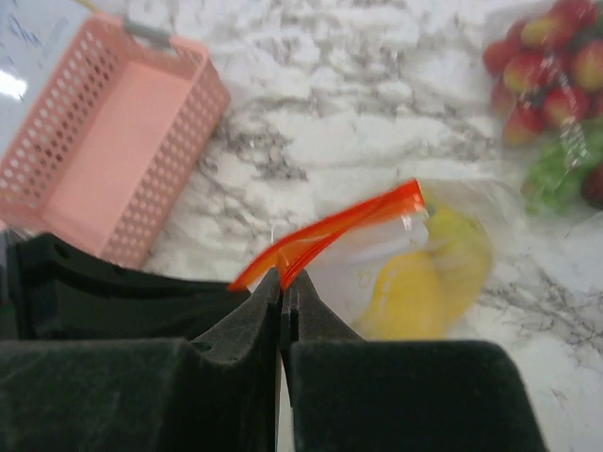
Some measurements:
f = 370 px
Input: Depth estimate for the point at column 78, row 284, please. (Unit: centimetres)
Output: 15.9 centimetres
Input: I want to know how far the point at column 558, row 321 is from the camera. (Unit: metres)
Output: 0.346 metres
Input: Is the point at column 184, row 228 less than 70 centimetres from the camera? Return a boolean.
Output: true
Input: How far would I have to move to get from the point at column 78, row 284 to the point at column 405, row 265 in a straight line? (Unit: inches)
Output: 11.9 inches
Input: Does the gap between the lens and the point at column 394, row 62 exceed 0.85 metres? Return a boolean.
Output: false
